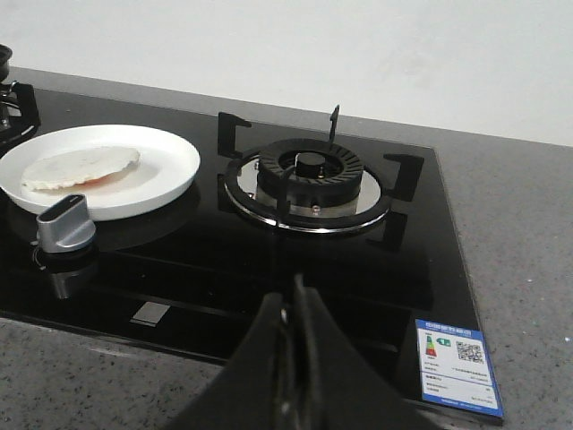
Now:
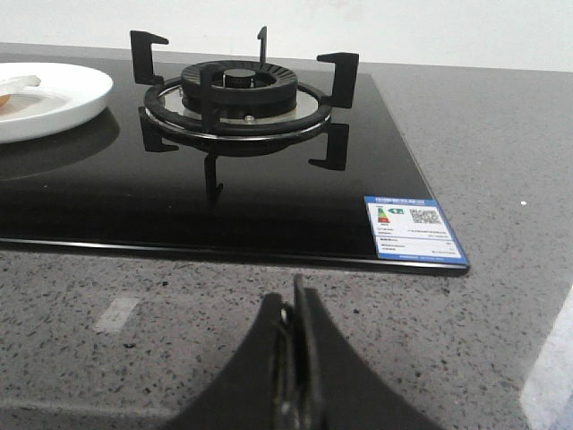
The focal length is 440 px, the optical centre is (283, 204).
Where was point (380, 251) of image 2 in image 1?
[425, 391]
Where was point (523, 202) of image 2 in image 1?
[567, 338]
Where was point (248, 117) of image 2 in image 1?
[315, 207]
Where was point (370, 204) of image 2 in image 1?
[420, 330]
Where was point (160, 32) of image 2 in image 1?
[239, 84]
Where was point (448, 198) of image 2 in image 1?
[494, 324]
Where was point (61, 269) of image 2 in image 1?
[155, 368]
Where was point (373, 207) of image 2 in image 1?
[423, 334]
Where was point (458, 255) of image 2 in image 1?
[495, 406]
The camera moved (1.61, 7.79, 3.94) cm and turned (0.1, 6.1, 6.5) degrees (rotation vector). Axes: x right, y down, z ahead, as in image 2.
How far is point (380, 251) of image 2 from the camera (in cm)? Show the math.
Same point in image 1: (425, 391)
Lens distortion: small
With the camera's turn undone = (425, 391) rotated by (-0.1, -6.1, -6.5) degrees = (394, 372)
Shift in y = 372 - 251 = 121 px
Pixels from centre = 372 - 204 = 168 px
Depth = (focal length × move down - pixels from centre × move ahead) / shift = (440 × 7.79 - 168 × 3.94) / 121 = (3427.6 - 661.92) / 121 = 2765.68 / 121 = 22.9 cm
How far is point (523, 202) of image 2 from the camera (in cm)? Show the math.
Same point in image 1: (567, 338)
Lens distortion: small
With the camera's turn undone = (567, 338) rotated by (-0.1, -6.1, -6.5) degrees = (517, 302)
Shift in y = 302 - 202 = 100 px
Pixels from centre = 302 - 204 = 98 px
Depth = (focal length × move down - pixels from centre × move ahead) / shift = (440 × 7.79 - 98 × 3.94) / 100 = (3427.6 - 386.12) / 100 = 3041.48 / 100 = 30.4 cm
